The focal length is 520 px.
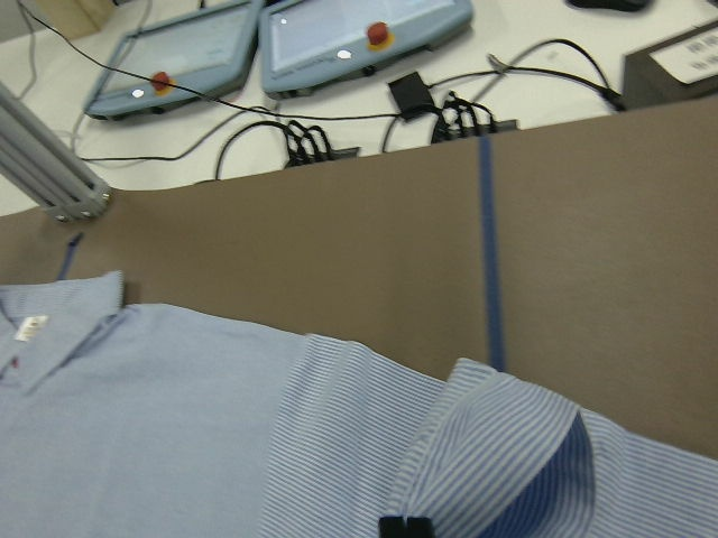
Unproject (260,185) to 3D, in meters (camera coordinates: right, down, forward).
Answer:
(-0.092, -0.076, 0.479)

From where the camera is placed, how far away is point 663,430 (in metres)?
0.269

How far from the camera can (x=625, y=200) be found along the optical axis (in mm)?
352

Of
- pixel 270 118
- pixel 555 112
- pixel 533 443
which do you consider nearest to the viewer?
pixel 533 443

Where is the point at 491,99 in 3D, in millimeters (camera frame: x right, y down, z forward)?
(152, -195, 600)

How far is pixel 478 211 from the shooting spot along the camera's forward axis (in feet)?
1.263

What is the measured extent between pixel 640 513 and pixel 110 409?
351 millimetres

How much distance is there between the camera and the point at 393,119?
0.629 m

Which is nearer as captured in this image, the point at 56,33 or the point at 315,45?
the point at 315,45

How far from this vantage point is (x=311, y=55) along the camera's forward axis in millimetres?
706

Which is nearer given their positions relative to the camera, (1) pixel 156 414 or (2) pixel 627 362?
(2) pixel 627 362

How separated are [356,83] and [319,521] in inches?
21.78

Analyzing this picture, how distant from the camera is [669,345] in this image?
0.955 ft

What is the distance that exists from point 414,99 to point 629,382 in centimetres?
43.7

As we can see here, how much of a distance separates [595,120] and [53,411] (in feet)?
1.566

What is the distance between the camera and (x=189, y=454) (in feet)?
1.132

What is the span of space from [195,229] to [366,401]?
242mm

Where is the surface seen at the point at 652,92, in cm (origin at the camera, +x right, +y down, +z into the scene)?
(25.5, -15.3, 45.2)

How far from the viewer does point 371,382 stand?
335 millimetres

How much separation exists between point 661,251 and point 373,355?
0.193m

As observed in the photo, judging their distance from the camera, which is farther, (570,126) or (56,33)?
(56,33)

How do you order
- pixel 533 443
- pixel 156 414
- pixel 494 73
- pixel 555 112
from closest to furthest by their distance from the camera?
pixel 533 443
pixel 156 414
pixel 555 112
pixel 494 73

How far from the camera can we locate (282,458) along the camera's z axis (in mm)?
324
